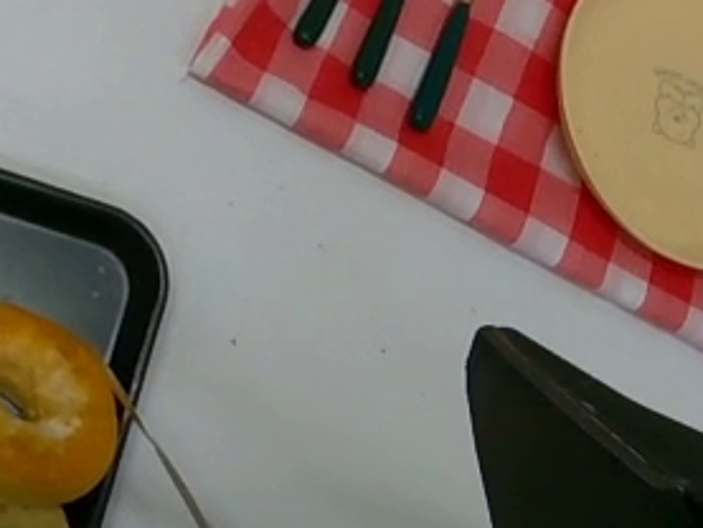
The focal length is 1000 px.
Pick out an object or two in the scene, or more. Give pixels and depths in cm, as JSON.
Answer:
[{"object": "bagel", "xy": [21, 399], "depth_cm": 43.7}]

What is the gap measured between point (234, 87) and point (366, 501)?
223 mm

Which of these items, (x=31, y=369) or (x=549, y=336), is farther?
(x=549, y=336)

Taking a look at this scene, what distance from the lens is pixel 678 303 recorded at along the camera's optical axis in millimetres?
591

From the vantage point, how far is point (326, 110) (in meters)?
0.529

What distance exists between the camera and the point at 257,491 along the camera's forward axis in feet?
1.640

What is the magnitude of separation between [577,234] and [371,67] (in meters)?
0.148

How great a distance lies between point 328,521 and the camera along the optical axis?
51.1 centimetres

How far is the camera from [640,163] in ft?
1.963

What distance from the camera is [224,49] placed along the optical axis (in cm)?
50.9

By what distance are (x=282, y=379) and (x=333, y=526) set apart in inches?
3.08

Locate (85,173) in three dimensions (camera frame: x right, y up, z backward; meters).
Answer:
(-0.134, 0.045, -0.488)

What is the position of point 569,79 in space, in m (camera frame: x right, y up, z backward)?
(0.122, 0.105, -0.579)

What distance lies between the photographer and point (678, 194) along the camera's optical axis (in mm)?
605

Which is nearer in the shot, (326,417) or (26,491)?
(26,491)

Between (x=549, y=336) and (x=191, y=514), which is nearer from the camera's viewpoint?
(x=191, y=514)

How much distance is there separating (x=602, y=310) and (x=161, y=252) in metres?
0.260

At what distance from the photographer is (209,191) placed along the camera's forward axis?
0.511 meters
